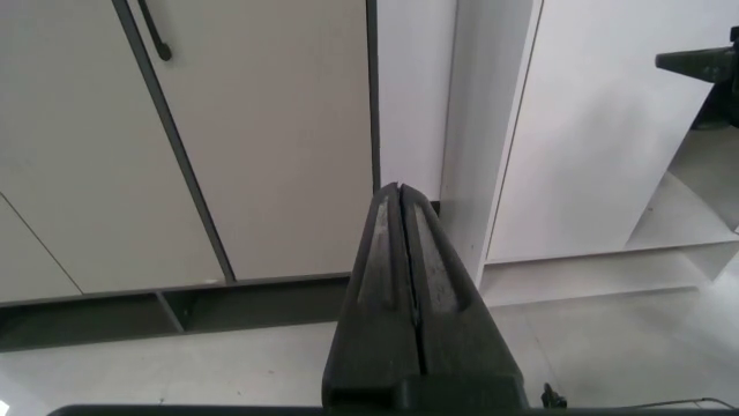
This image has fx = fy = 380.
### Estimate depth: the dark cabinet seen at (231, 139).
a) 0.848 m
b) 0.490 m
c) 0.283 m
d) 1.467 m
b

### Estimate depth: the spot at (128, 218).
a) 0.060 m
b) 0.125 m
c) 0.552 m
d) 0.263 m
c

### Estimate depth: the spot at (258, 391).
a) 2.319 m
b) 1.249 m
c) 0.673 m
c

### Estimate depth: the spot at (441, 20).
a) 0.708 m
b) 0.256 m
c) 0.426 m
a

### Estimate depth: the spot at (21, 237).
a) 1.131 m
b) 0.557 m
b

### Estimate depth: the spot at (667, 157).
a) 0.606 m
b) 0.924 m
a

